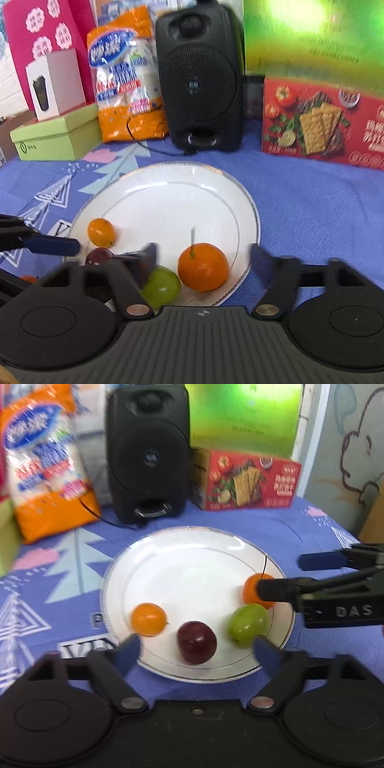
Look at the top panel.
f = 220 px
Report the point-to-point distance between the light green cardboard box located at (x=57, y=136) and the white carton located at (x=54, y=83). (Unit: inches) Digits only. -> 4.7
What's nearer the camera in this picture, the white carton located at (x=54, y=83) or the black loudspeaker located at (x=201, y=80)? -> black loudspeaker
Tell me how far into the scene the spot at (x=117, y=58) sits, measured from the camera. (Unit: inches) Digits only. -> 13.1
Let me know the depth of the light green cardboard box located at (x=57, y=136). (Unit: inches) Digits only. -> 14.5
Given the shiny green panel located at (x=322, y=41) and the spot at (x=119, y=286), return the one closer to the camera. -> spot at (x=119, y=286)
Say which is nearer to the lens: the spot at (x=113, y=62) or the blue patterned tablecloth located at (x=322, y=212). -> blue patterned tablecloth located at (x=322, y=212)
